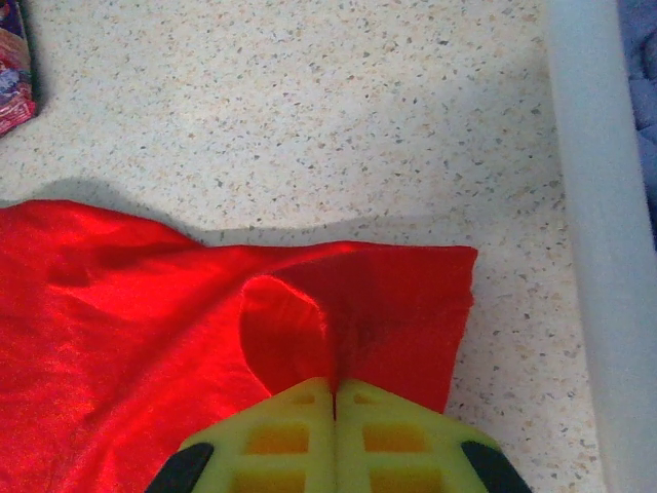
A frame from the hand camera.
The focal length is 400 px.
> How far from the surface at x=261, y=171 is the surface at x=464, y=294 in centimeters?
13.0cm
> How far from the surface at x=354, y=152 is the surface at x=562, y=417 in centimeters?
15.4cm
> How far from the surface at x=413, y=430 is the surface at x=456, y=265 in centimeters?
11.8cm
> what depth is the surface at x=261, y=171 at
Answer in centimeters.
23.2cm
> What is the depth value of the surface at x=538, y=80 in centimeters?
18.4cm
